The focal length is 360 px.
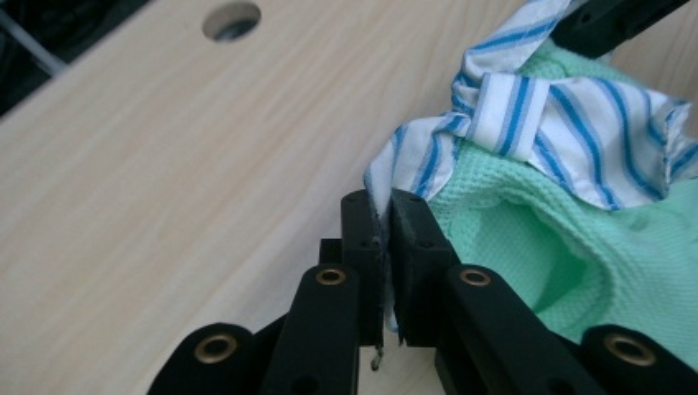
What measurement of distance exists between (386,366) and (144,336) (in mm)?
127

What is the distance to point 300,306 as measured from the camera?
0.205ft

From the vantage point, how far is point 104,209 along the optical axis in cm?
22.4

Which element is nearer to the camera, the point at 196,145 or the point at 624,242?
the point at 624,242

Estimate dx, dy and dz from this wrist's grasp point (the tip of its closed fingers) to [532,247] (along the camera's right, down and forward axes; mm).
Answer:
(50, 9, 3)

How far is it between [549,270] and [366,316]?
7.4cm

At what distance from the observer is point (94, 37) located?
1.35 meters

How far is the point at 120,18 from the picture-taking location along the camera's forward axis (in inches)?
54.27

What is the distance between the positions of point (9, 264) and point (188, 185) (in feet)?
0.38

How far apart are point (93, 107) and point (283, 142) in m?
0.15

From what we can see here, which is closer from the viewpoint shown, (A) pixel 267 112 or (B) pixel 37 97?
(A) pixel 267 112

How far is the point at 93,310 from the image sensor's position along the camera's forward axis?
196mm

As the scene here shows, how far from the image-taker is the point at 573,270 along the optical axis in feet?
0.36

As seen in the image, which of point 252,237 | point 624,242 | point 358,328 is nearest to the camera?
point 358,328

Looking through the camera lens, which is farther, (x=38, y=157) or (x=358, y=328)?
(x=38, y=157)

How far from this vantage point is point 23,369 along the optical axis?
18.6cm

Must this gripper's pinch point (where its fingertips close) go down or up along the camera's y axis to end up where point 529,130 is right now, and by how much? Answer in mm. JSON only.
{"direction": "up", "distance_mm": 25}

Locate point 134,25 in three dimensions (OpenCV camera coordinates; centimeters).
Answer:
(-18.3, -14.7, 30.1)

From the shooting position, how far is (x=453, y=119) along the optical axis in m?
0.10

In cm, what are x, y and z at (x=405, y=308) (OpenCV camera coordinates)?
(1.2, 2.4, 7.8)

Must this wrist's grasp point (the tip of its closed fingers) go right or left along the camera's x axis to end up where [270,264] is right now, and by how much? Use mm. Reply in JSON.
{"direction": "left", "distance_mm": 53}

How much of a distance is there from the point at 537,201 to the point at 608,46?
81 mm

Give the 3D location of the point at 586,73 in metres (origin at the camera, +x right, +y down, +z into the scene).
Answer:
(0.089, -0.047, 0.133)

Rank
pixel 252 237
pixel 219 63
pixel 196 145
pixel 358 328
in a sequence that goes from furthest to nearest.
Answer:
pixel 219 63 > pixel 196 145 > pixel 252 237 > pixel 358 328

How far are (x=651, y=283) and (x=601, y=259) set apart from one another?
0.069 ft

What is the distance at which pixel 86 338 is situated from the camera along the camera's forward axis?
7.46 inches

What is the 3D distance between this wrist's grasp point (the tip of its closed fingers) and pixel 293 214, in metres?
0.10
